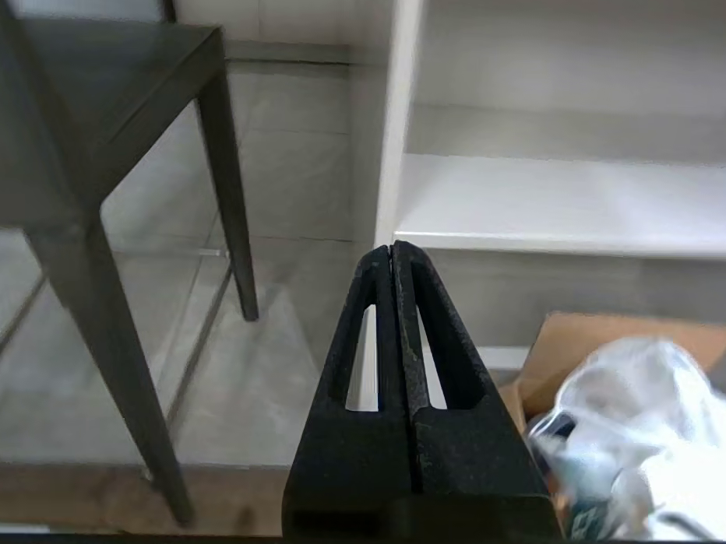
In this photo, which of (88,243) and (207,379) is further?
(207,379)

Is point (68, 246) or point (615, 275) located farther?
point (615, 275)

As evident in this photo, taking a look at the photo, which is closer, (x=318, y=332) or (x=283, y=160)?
(x=318, y=332)

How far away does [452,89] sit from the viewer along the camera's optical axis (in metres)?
0.776

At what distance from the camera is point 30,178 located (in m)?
0.353

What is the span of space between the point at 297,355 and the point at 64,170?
68.2cm

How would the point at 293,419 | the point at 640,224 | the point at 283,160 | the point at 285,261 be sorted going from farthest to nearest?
the point at 283,160, the point at 285,261, the point at 293,419, the point at 640,224

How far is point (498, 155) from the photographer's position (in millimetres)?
665

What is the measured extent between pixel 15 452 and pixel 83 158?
26.40 inches

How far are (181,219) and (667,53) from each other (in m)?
1.099

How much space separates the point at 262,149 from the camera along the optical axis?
1.611 metres

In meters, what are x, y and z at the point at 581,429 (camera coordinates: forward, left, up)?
(0.605, -0.263, -0.190)

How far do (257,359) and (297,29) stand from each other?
1.632 meters

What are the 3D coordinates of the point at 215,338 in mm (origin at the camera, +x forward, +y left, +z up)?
(1011, 298, -135)

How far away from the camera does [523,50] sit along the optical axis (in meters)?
0.741

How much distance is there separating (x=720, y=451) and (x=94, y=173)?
0.652m

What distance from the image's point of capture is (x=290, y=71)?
2134 millimetres

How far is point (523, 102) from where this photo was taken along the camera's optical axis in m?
0.789

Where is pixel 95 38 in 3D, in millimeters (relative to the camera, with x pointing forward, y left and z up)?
(591, 320, 280)

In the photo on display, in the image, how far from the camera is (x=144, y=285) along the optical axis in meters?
1.115

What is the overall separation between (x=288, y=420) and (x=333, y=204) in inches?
26.94

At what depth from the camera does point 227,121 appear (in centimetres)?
73.8

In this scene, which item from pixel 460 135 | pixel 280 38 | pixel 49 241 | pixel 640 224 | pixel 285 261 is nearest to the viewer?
pixel 49 241
